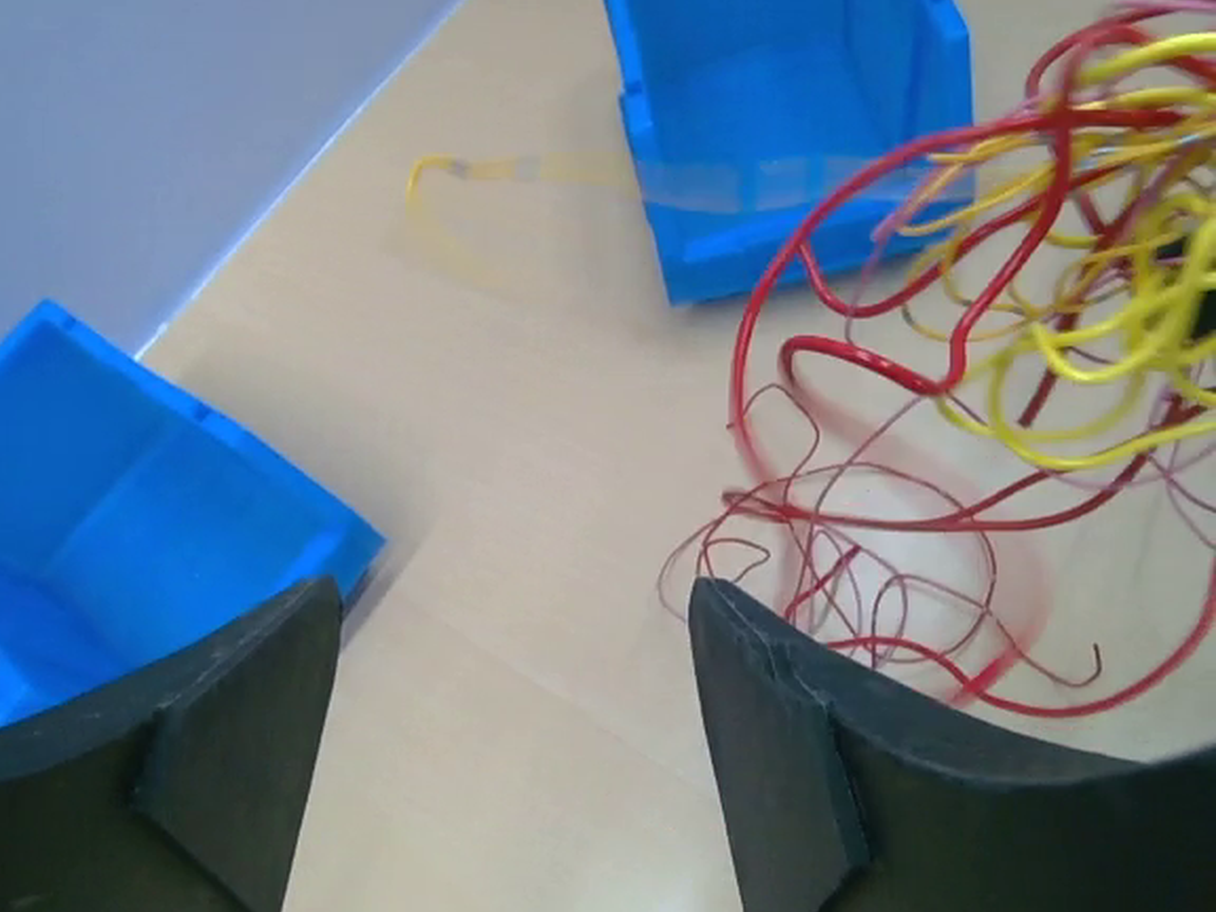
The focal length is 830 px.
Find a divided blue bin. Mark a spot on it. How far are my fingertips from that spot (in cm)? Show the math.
Where the fingertips would meet: at (513, 591), depth ≈ 14.9 cm
Divided blue bin: at (763, 79), depth ≈ 53.9 cm
Ahead = object depth - fingertip depth = 53.9 - 14.9 = 39.0 cm
Right of the fingertips ≈ 14.8 cm
Down from the fingertips ≈ -29.4 cm
Distance = √(ahead² + right² + down²) = √(39.0² + 14.8² + (-29.4)²) = 51.0 cm
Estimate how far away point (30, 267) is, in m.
0.532
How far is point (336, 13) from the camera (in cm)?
62.5
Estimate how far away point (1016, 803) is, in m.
0.046
